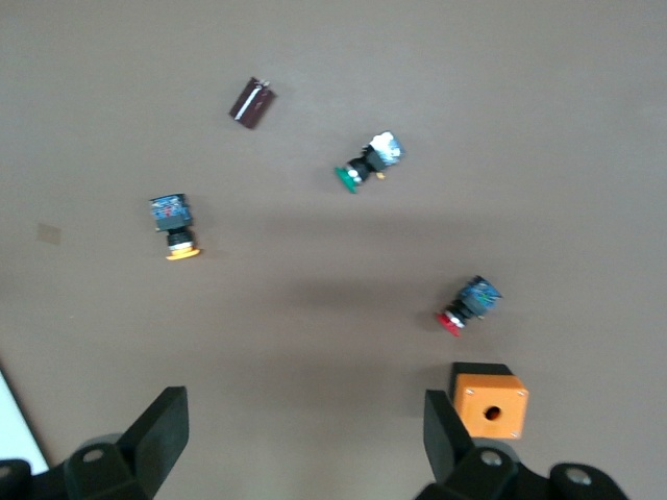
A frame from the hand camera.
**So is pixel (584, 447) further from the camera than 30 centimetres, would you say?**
Yes.

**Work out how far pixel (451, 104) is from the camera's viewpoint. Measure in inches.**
The depth is 18.5 inches.

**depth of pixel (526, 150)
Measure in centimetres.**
Approximately 48.1 centimetres.

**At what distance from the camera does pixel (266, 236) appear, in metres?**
Close to 0.515 metres.

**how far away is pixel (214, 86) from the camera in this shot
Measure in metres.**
Its depth is about 0.473 metres.

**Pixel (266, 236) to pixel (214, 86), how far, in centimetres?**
About 18.9 centimetres, straight-line.

